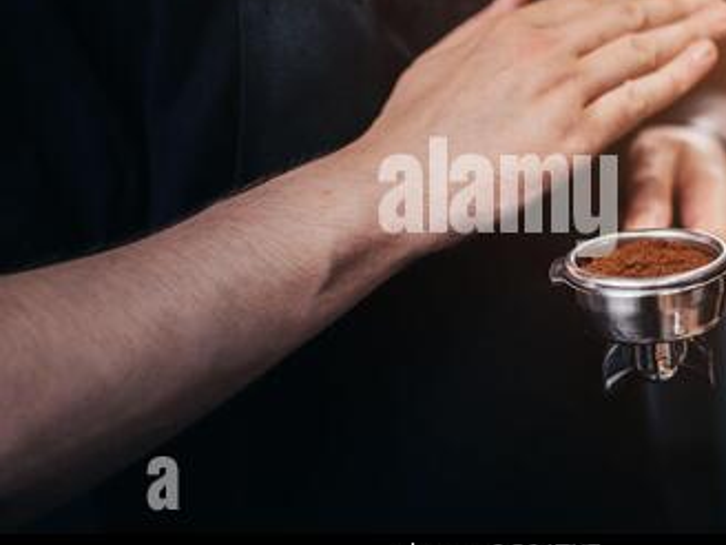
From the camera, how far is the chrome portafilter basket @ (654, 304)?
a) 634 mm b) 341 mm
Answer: a
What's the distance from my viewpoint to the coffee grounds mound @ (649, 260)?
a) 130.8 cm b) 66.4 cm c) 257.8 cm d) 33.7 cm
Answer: b
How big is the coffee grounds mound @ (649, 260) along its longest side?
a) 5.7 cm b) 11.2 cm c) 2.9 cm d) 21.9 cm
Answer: a
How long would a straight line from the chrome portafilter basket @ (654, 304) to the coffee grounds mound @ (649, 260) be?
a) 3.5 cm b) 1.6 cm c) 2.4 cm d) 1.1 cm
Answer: a
